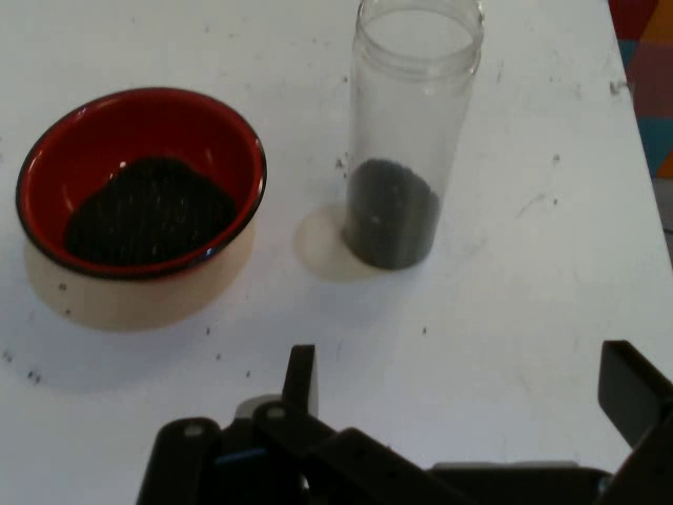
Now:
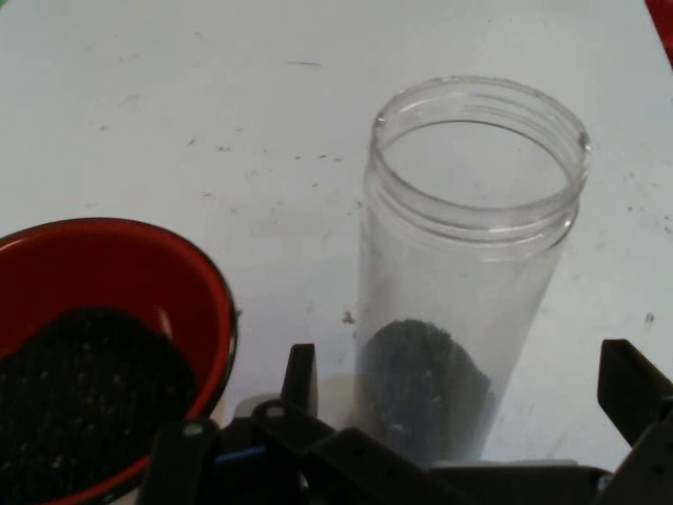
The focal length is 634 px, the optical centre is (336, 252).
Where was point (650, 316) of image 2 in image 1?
[556, 156]
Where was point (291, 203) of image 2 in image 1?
[292, 80]
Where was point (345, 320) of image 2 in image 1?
[337, 165]
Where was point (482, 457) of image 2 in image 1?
[431, 253]
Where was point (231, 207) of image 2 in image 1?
[245, 84]
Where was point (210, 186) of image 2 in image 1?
[227, 68]
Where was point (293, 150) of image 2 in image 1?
[290, 38]
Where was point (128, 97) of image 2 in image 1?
out of view
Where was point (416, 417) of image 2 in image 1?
[388, 209]
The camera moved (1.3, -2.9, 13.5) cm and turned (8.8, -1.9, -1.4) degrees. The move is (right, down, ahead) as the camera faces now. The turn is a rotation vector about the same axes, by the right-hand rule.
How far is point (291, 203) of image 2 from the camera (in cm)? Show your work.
Same point in image 1: (292, 80)
Lens distortion: small
Corrected for the turn = (292, 80) rotated by (-8.8, 1.9, 1.4) degrees = (317, 181)
Shift in x = 317 − 291 = 26 px
Pixels from centre = 317 − 336 = -19 px
Depth = (focal length × move right − pixels from centre × move ahead) / shift = (634 × 1.3 − (-19) × 13.5) / 26 = (824.2 − (-256.5)) / 26 = 1080.7 / 26 = 41.6 cm
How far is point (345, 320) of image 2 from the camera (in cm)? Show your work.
Same point in image 1: (337, 165)
Lens distortion: small
Corrected for the turn = (337, 165) rotated by (-8.8, 1.9, 1.4) degrees = (359, 263)
Shift in y = 263 − 320 = -57 px
Pixels from centre = 263 − 252 = 11 px
Depth = (focal length × move down − pixels from centre × move ahead) / shift = (634 × (-2.9) − 11 × 13.5) / (-57) = (-1838.6 − 148.5) / (-57) = -1987.1 / (-57) = 34.9 cm
